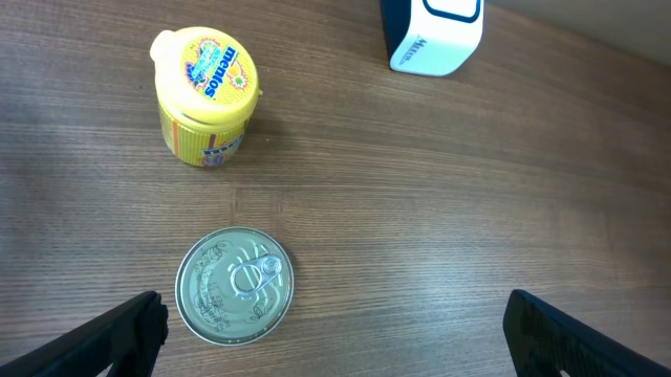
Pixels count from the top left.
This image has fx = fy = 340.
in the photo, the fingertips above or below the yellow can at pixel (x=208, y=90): Below.
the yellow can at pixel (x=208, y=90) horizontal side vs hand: Left.
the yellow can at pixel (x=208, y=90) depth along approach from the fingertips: 0.11 m.
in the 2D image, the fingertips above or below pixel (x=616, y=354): Above.
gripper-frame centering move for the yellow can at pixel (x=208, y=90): Left: 0.07 m / up: 0.04 m.
